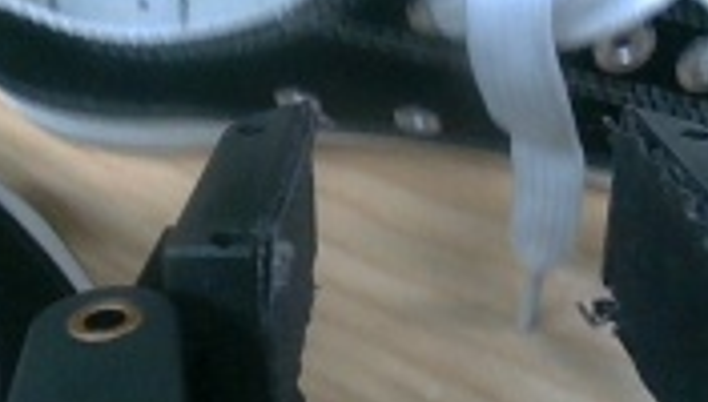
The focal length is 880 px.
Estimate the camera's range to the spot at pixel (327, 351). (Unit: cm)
18.3 cm
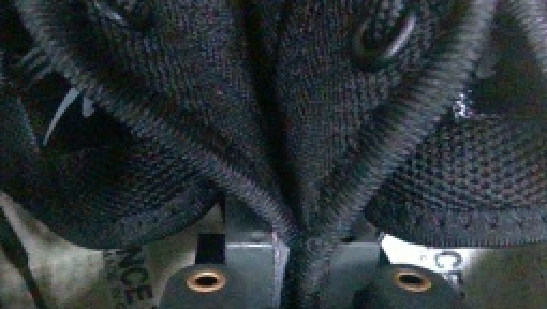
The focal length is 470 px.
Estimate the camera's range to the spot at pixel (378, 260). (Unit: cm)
8.1 cm
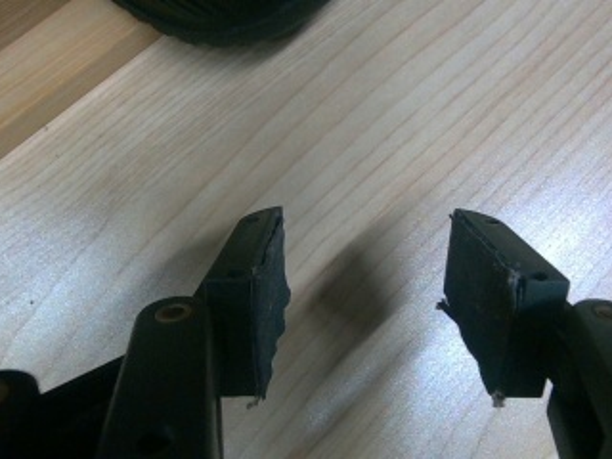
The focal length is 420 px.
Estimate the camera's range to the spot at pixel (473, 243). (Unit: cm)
8.3 cm
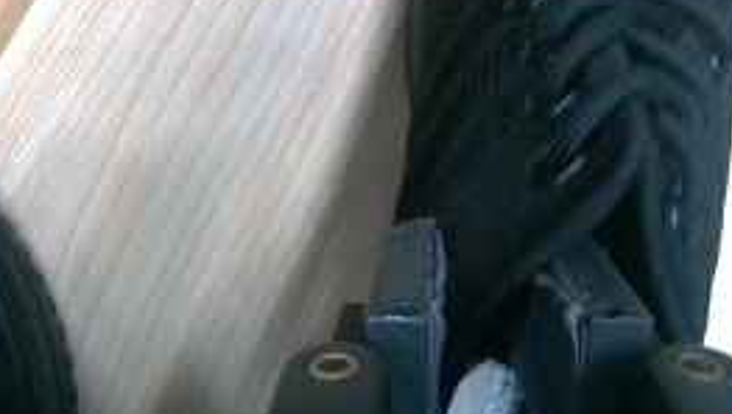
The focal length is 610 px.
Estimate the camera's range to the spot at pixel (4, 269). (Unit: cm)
17.6 cm
